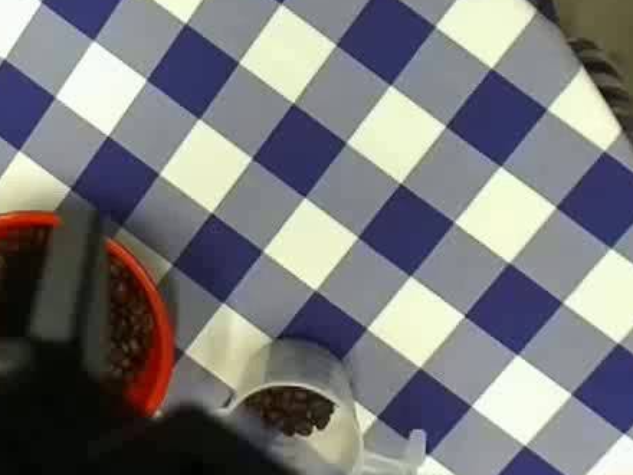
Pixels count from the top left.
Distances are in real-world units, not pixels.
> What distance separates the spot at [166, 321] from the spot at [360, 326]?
about 128mm
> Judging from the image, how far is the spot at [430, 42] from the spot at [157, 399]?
about 272mm
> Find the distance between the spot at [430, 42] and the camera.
about 625mm
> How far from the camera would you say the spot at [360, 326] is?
about 683mm
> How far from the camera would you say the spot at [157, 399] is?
about 654mm
